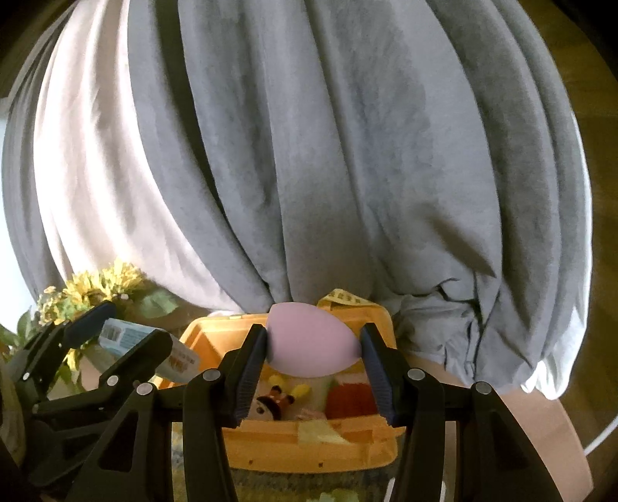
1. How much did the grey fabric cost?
I can't tell from a photo.
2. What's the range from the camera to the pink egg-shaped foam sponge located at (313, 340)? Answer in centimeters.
10.9
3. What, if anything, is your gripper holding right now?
I'm holding a smooth, rounded pink object between my two black fingers.
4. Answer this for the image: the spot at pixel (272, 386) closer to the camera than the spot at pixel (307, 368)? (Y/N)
N.
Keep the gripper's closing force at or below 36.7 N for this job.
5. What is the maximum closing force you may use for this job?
The maximum closing force is 36.7 N.
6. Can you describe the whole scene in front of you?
An orange plastic bin with a few small items in it sits in front of large draped grey and pale pink fabric. Yellow flowers with green leaves are on the left, and a brown wood-like surface shows on the right. Black gripper parts are in the foreground.
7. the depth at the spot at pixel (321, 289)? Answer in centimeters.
37.1
